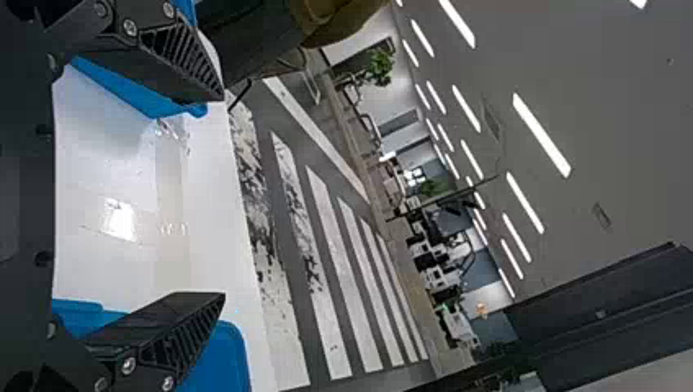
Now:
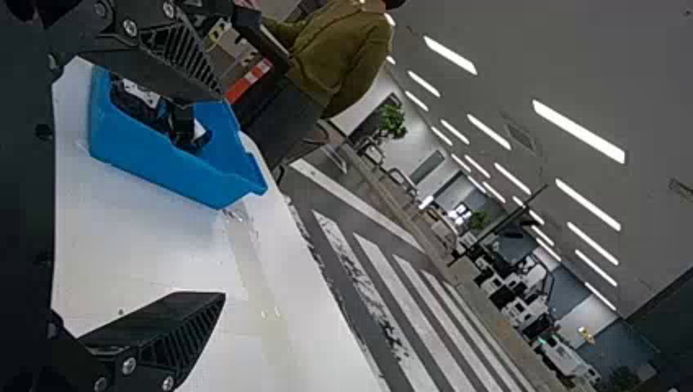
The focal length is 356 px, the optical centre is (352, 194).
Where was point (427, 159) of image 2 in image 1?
[401, 115]
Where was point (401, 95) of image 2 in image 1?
[397, 42]
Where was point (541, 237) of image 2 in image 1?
[478, 220]
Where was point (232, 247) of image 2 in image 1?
[157, 160]
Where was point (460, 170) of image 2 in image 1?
[428, 136]
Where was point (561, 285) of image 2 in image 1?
[479, 265]
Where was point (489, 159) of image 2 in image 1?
[458, 134]
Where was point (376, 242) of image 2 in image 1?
[325, 181]
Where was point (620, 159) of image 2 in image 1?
[565, 172]
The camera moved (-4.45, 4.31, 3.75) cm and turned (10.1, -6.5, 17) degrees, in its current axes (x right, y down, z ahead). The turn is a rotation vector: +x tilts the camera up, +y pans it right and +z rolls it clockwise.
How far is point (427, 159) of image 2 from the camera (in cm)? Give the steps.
In image 1: (401, 115)
Lens distortion: small
Without the rotation = (401, 115) rotated by (-10.1, 6.5, -17) degrees = (425, 161)
Disparity in x = 425 − 427 = -2 px, too small to triangulate
Depth by eye ≈ 674.2 cm
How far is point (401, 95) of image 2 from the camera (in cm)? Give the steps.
In image 1: (397, 42)
Lens distortion: small
Without the rotation = (397, 42) rotated by (-10.1, 6.5, -17) degrees = (399, 98)
Disparity in y = 98 − 95 = 3 px, too small to triangulate
Depth by eye ≈ 658.3 cm
